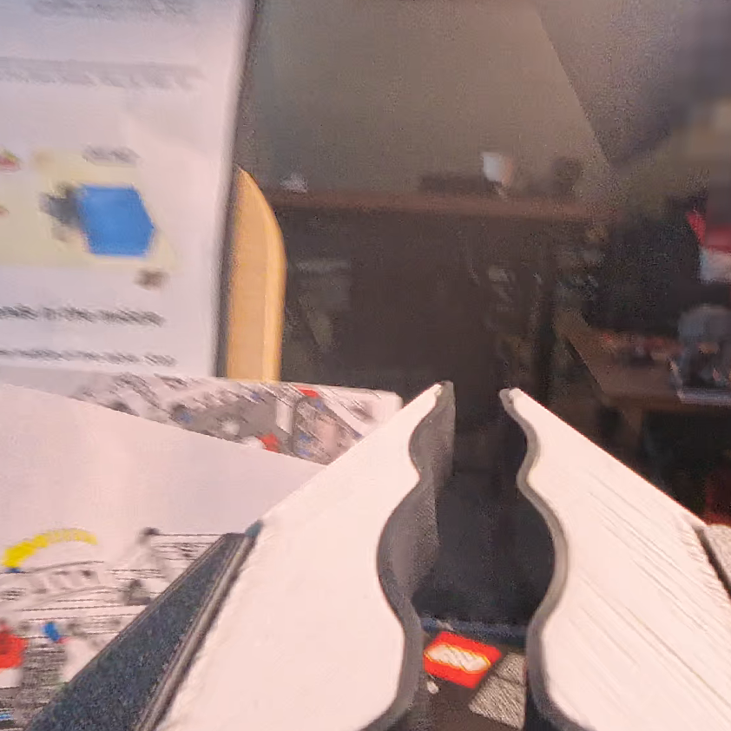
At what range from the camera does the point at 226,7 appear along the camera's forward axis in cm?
28.2

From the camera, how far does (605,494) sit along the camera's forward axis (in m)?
0.10

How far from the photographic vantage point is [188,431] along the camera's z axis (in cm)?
23.7

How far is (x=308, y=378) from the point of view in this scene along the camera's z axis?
1554 mm

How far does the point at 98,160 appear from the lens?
0.876 ft

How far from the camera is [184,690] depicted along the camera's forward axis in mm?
73

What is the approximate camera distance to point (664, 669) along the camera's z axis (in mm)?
67
